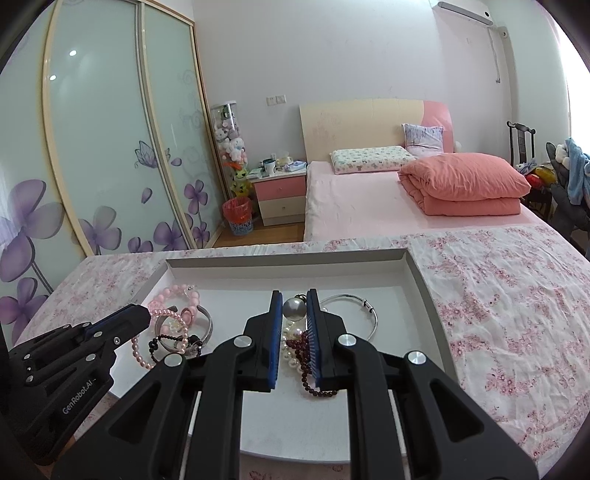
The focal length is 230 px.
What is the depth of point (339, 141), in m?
1.894
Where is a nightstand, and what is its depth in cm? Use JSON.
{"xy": [279, 194], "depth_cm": 191.1}
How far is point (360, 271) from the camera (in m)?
0.254
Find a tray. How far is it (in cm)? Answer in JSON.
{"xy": [285, 424], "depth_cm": 12.9}
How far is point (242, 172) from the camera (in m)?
2.001
